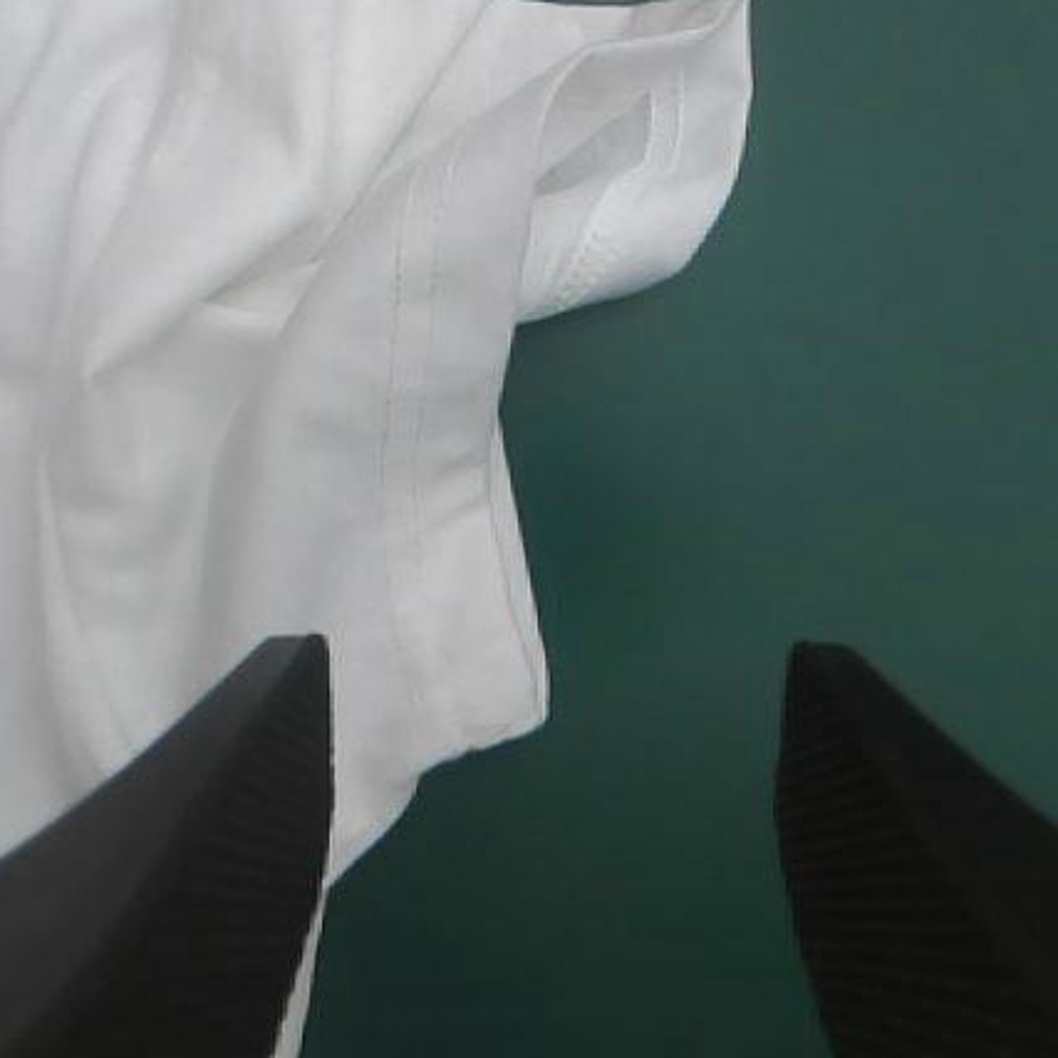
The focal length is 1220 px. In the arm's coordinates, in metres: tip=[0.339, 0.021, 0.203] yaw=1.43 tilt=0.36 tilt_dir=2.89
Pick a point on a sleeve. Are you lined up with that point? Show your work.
Sleeve: pixel (618, 139)
Where the gripper would land: (521, 563)
Error right in the image ≈ 0.017 m
Error up in the image ≈ 0.084 m
Image right, in the arm's axes = (cos(yaw), sin(yaw)) = (cos(1.43), sin(1.43)) = (0.140, 0.990)
Image up, in the arm's axes = (-sin(yaw), cos(yaw)) = (-0.990, 0.140)
Move = error right * image right + error up * image up = 0.017 * (0.140, 0.990) + 0.084 * (-0.990, 0.140) = (-0.081, 0.029) m
Target = tip + move = (0.339, 0.021) + (-0.081, 0.029) = (0.258, 0.050) m
Distance to move = sqrt((-0.081)^2 + 0.029^2) = 0.086 m
Lined up (within 0.02 m)? 0.086 >= 0.02, so no
